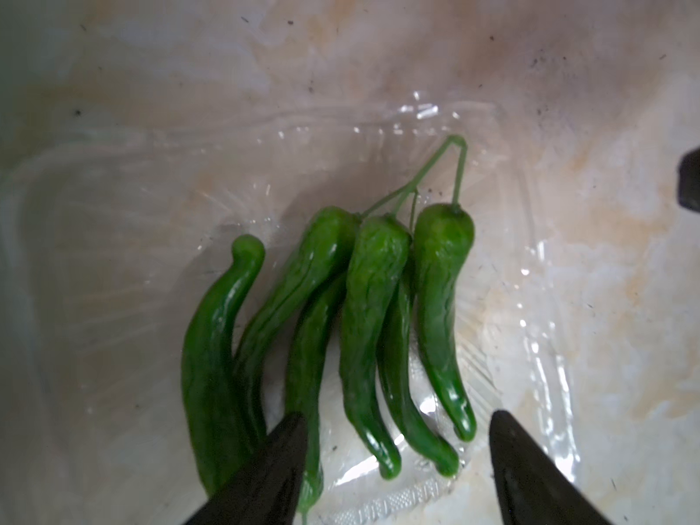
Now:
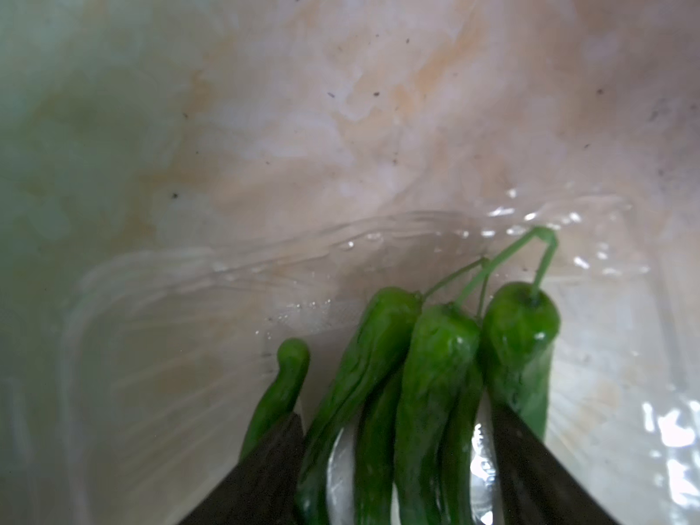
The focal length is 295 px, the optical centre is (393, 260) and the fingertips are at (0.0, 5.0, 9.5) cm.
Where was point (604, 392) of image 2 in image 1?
[493, 292]
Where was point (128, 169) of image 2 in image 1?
[16, 81]
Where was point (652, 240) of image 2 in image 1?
[530, 165]
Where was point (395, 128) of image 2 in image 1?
[310, 58]
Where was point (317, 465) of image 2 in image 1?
[254, 356]
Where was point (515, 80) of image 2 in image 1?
[420, 22]
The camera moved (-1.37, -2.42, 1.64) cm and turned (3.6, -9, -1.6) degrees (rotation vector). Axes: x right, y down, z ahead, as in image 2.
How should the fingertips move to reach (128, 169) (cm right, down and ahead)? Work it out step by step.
Same point in image 1: (16, 81)
Lens distortion: small, but non-square pixels can throw off triangulation
Depth ≈ 11.4 cm
Right of the camera ≈ -10.3 cm
Down from the camera ≈ -3.3 cm
From the fingertips = (right, down, depth) - fingertips = (-10.3, -3.3, 11.4) - (0.0, 5.0, 9.5) = (-10.3, -8.3, 1.9) cm
Is that point where the fingertips would close? no
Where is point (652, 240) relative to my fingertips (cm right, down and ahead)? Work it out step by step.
Same point in image 1: (530, 165)
Lens distortion: small
Corrected for the turn = (530, 165) rotated by (-3.6, 9, 1.6) degrees = (591, 182)
Shift in x = 591 - 652 = -61 px
Pixels from centre = 591 - 393 = 198 px
Depth = (focal length · move right - pixels from centre · move ahead) / shift = (295 · (-1.37) - 198 · 1.64) / (-61) = (-404.15 - 324.72) / (-61) = -728.87 / (-61) = 11.9 cm
Right of the camera = (x - centre x) · depth / focal length = (652 - 393) · 11.9 / 295 = 10.4 cm
Down from the camera = (y - centre y) · depth / focal length = (240 - 260) · 11.9 / 295 = -0.8 cm
From the fingertips = (right, down, depth) - fingertips = (10.4, -0.8, 11.9) - (0.0, 5.0, 9.5) = (10.4, -5.8, 2.4) cm
Is that point where the fingertips would close? no
